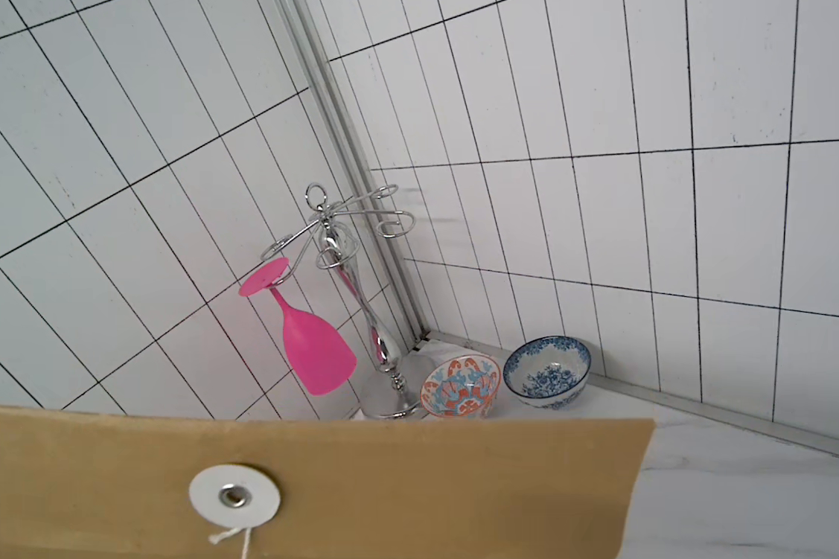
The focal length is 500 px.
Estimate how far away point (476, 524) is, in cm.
14.3
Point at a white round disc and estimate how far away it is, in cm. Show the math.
Position in the image: (234, 495)
Endpoints: (190, 496), (279, 496)
Size in the image = 279 - 190 = 89 px
Actual size: about 2.6 cm
Depth = focal length * actual size / size in the image = 500 * 2.6 / 89 = 14.6 cm
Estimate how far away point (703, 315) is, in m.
0.555
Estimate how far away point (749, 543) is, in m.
0.478
